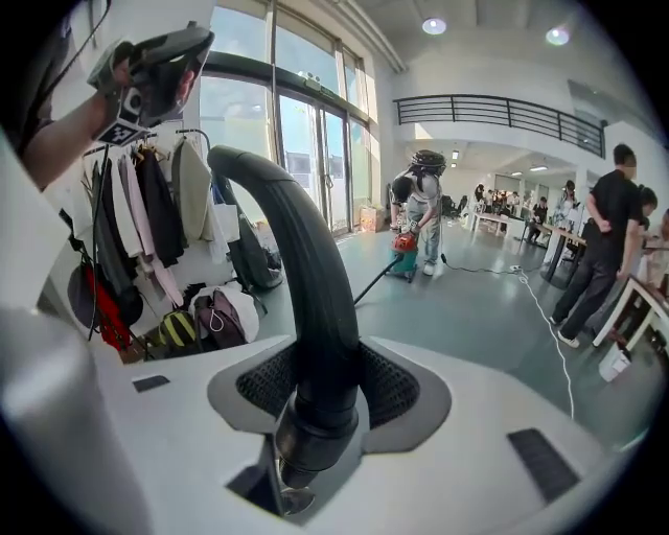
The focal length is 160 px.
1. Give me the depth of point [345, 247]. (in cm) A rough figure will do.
268 centimeters
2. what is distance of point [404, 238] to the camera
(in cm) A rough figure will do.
156 centimeters
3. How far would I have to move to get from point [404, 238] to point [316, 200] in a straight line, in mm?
1567 millimeters
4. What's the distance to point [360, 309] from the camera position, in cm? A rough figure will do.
130 centimeters
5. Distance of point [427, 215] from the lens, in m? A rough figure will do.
1.52 meters
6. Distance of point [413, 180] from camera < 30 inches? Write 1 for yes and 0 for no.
0
